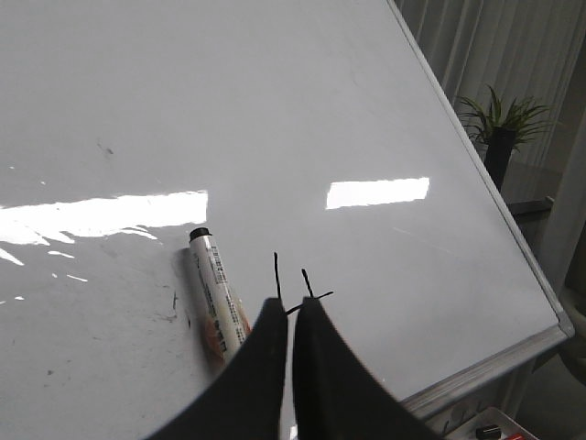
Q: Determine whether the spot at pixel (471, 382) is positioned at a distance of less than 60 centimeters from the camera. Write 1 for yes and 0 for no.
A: 1
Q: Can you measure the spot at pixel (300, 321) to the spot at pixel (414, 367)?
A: The distance is about 31.5 centimeters.
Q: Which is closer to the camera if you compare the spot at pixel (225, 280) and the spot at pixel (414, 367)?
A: Going with the spot at pixel (225, 280).
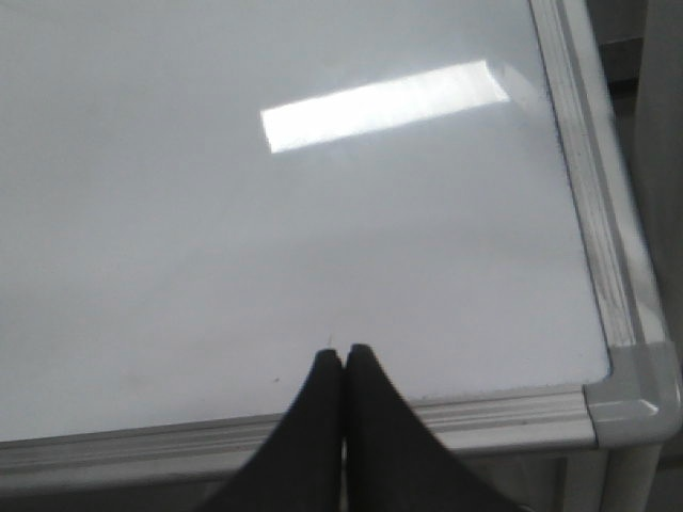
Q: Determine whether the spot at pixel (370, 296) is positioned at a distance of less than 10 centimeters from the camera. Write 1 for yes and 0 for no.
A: 0
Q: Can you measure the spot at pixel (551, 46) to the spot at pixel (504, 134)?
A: The distance is about 4.1 centimeters.
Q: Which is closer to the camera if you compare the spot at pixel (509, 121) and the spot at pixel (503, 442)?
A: Going with the spot at pixel (503, 442).
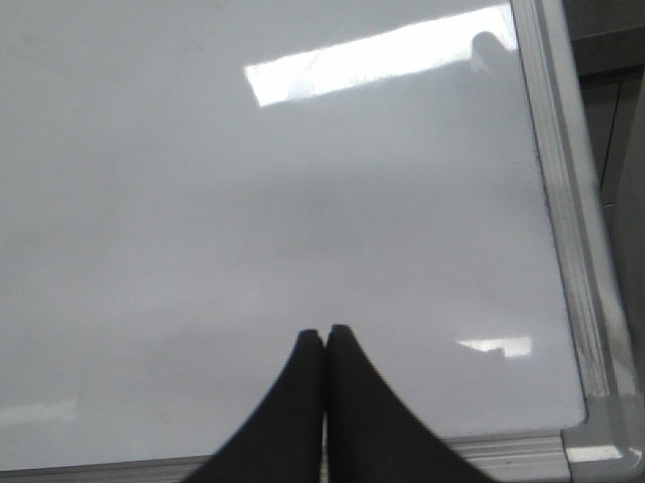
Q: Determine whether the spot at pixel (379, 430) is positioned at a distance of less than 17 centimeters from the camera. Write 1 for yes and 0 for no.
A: 1
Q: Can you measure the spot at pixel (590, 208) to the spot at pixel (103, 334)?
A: The distance is about 21.9 centimeters.
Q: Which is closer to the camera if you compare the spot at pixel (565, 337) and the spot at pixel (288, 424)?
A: Going with the spot at pixel (288, 424).
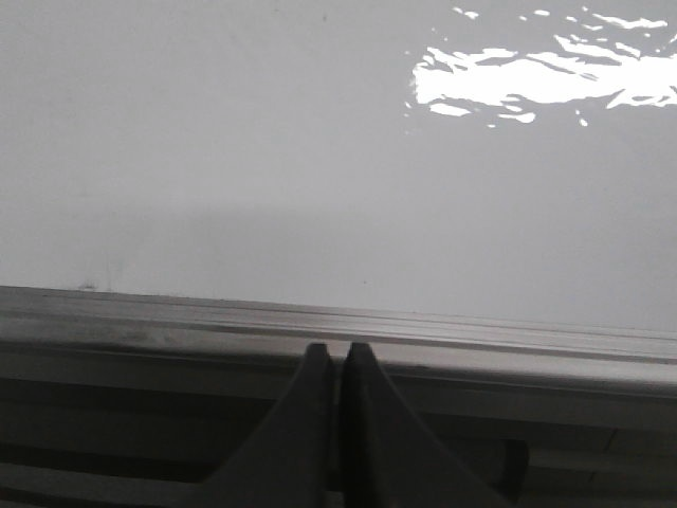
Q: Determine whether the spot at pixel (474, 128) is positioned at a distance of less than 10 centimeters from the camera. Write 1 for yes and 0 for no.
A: 0
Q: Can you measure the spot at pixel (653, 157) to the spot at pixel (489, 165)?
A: The distance is about 5.8 centimeters.
